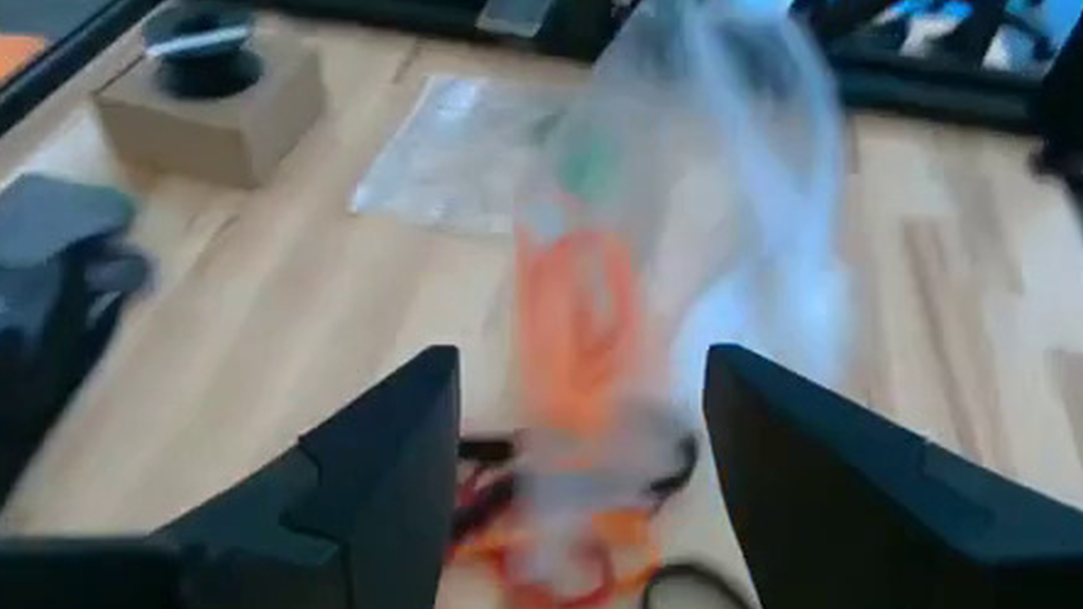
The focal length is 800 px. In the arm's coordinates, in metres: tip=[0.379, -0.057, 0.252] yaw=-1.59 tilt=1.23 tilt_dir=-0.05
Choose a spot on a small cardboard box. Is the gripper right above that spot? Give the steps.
Small cardboard box: at (223, 140)
Where the gripper would land: below the picture
Offset right in the picture ≈ -0.179 m
Offset up in the picture ≈ 0.344 m
Picture right, in the arm's axes = (cos(yaw), sin(yaw)) = (cos(-1.59), sin(-1.59)) = (-0.019, -1.000)
Picture up, in the arm's axes = (-sin(yaw), cos(yaw)) = (1.000, -0.019)
Move = offset right × picture right + offset up × picture up = -0.179 × (-0.019, -1.000) + 0.344 × (1.000, -0.019) = (0.347, 0.172) m
Target = tip + move = (0.379, -0.057) + (0.347, 0.172) = (0.726, 0.115) m
Distance to move = √(0.347² + 0.172²) = 0.387 m
Lined up (within 0.02 m)? 0.387 ≥ 0.02, so no
